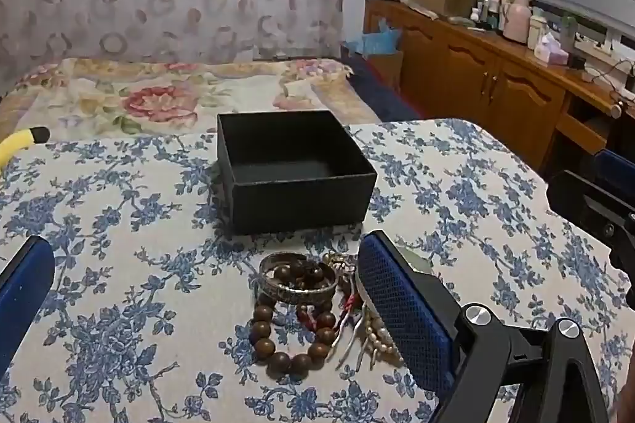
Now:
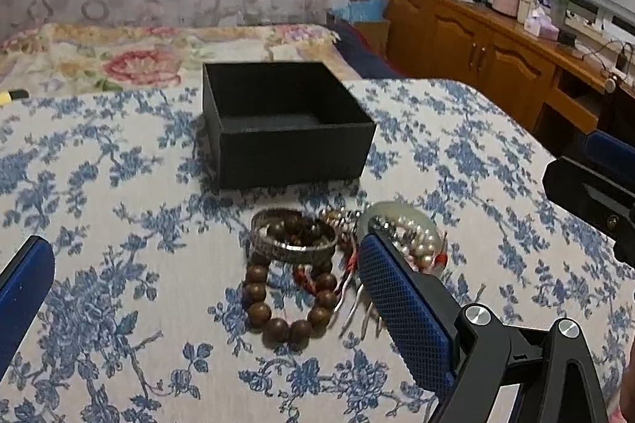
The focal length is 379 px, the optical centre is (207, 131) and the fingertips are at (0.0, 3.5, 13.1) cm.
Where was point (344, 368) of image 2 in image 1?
[339, 397]
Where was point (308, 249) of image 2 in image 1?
[310, 292]
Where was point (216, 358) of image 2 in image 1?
[225, 387]
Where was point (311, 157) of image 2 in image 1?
[316, 204]
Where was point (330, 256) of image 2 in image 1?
[330, 297]
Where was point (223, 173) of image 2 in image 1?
[236, 220]
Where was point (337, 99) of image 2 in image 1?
[344, 146]
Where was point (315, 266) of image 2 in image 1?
[316, 306]
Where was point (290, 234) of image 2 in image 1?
[295, 277]
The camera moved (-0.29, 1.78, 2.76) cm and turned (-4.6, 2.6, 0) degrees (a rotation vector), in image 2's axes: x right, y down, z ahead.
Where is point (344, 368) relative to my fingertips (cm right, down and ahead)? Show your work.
Same point in image 1: (339, 397)
Lens distortion: too large to triangulate
Estimated depth ≈ 17.2 cm
Right of the camera ≈ 7.7 cm
Down from the camera ≈ 13.3 cm
From the fingertips = (right, down, depth) − fingertips = (7.7, 13.3, 17.2) − (0.0, 3.5, 13.1) = (7.7, 9.8, 4.1) cm
Between the fingers? no
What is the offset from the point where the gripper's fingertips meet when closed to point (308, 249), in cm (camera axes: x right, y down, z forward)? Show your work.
Same point in image 1: (310, 292)
Lens distortion: too large to triangulate
Estimated depth ≈ 22.3 cm
Right of the camera ≈ 6.3 cm
Down from the camera ≈ 7.4 cm
From the fingertips = (right, down, depth) − fingertips = (6.3, 7.4, 22.3) − (0.0, 3.5, 13.1) = (6.3, 3.9, 9.2) cm
Between the fingers? no
